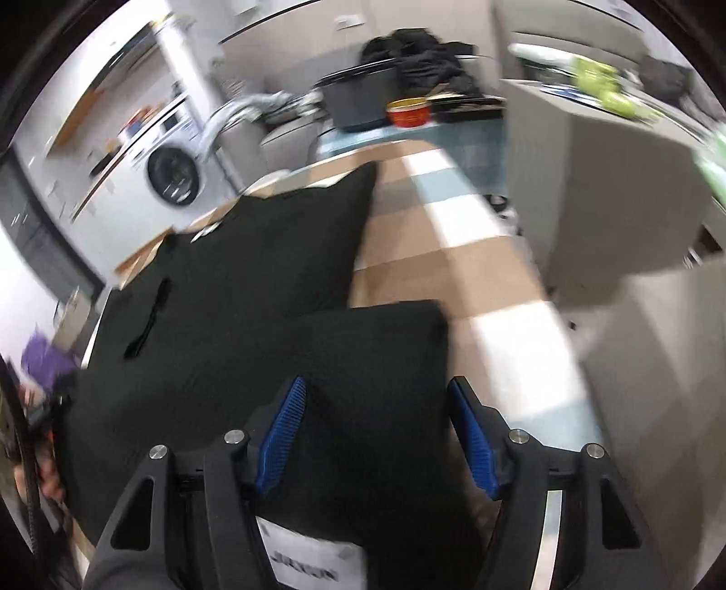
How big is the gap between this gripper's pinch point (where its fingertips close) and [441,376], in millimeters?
32

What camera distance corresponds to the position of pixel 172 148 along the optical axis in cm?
122.7

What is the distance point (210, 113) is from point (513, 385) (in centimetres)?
197.2

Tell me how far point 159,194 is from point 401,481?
2.299 m

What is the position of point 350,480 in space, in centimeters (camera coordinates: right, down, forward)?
(-1.1, 7.7, 11.2)

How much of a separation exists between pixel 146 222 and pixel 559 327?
2.735 metres

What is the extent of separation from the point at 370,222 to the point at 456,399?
0.202 metres

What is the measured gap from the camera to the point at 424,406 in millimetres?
122

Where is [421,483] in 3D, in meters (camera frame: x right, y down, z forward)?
(0.021, 0.076, 0.107)

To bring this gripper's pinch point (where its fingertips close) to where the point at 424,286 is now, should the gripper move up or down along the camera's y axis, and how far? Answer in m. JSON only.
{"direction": "up", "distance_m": 0.056}

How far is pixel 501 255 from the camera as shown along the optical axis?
19.4 cm

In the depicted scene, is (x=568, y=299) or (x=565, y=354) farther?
(x=568, y=299)

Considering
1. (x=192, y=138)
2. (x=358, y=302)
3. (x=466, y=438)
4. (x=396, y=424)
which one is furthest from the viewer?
(x=192, y=138)

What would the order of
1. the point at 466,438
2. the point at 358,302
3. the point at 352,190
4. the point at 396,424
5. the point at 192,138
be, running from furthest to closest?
the point at 192,138 → the point at 352,190 → the point at 358,302 → the point at 396,424 → the point at 466,438

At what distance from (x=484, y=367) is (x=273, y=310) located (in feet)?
0.478

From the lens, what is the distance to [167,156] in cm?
128.0

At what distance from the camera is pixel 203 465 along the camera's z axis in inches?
2.48

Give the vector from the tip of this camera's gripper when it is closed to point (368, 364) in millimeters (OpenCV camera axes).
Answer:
(-4, -11, 9)

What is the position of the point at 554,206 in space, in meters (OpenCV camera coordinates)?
(0.332, -0.196, 0.409)

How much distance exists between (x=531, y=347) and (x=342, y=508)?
0.445 ft

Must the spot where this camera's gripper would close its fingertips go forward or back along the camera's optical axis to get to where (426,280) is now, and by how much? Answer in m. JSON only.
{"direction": "forward", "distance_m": 0.071}

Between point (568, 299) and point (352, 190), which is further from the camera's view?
point (568, 299)

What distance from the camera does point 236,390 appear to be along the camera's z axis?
0.504 feet

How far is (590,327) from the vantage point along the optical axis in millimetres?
652

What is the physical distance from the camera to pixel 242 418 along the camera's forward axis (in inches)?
5.65

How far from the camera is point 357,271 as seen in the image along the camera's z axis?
22.6cm

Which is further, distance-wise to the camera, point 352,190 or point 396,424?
point 352,190
